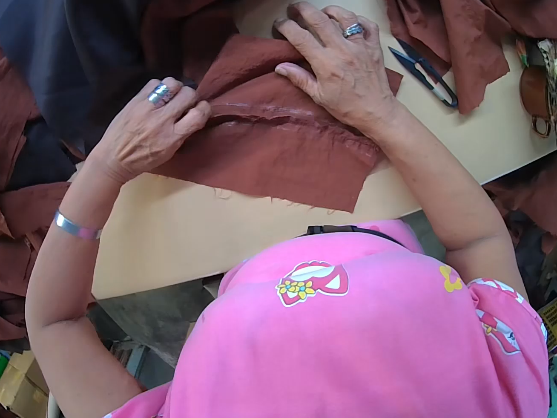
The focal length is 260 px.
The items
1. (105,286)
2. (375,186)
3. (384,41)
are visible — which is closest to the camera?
(384,41)

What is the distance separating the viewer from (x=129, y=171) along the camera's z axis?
216 millimetres

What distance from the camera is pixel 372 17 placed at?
7.63 inches

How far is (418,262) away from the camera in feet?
0.64

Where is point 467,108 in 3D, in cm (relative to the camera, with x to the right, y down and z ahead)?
(21.1, -11.1, 21.8)

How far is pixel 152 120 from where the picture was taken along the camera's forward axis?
0.19 metres

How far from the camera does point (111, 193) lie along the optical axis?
8.46 inches

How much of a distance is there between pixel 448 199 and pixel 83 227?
0.35 m

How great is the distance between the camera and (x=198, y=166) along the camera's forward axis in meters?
0.27

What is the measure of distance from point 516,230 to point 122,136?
2.598 feet

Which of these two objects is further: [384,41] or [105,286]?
[105,286]

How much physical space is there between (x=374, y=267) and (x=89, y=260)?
0.27 m

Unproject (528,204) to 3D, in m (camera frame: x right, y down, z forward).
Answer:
(0.570, -0.006, 0.386)

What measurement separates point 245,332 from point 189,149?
0.18 m

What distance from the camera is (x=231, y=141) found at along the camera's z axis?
252 mm

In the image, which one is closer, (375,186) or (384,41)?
(384,41)

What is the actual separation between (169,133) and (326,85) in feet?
0.46

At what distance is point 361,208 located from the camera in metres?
0.30

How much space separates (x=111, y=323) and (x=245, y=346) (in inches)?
92.34

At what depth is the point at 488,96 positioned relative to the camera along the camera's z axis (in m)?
0.22

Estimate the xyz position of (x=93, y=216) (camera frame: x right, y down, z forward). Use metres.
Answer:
(-0.176, 0.008, 0.203)

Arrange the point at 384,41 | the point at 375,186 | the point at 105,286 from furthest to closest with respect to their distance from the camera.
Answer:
1. the point at 105,286
2. the point at 375,186
3. the point at 384,41
